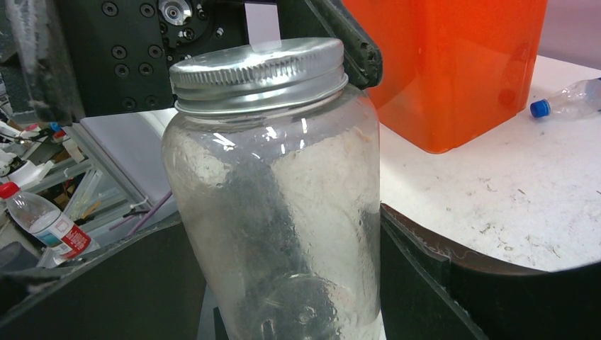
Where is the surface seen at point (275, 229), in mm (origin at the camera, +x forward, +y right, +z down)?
(85, -6, 17)

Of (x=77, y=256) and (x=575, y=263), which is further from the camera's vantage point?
(x=77, y=256)

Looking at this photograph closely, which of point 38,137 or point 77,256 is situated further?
point 38,137

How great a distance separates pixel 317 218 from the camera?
87 mm

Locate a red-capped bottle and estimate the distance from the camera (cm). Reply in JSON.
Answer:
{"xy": [46, 223], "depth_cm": 60.8}

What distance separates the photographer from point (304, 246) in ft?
0.292

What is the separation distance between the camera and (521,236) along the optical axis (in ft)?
1.359

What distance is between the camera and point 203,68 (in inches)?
2.91

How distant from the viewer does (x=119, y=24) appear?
13.3cm

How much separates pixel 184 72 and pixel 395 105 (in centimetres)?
59.4

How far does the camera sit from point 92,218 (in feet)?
2.787

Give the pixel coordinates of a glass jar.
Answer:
(273,177)

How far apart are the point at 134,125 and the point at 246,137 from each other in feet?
2.280

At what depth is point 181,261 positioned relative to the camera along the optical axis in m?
0.103

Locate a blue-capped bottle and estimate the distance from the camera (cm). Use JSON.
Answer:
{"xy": [567, 99], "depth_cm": 54.5}

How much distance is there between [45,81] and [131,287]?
5.0 centimetres

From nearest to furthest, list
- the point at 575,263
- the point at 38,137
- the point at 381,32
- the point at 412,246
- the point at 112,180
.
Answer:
the point at 412,246 → the point at 575,263 → the point at 381,32 → the point at 112,180 → the point at 38,137

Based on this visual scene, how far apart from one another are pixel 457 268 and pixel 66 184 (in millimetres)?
1394

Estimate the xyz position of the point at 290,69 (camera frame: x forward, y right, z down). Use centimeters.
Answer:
(7.3, -0.2, -2.4)

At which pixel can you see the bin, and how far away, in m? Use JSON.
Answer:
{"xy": [454, 64], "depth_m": 0.476}

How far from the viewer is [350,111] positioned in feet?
0.280
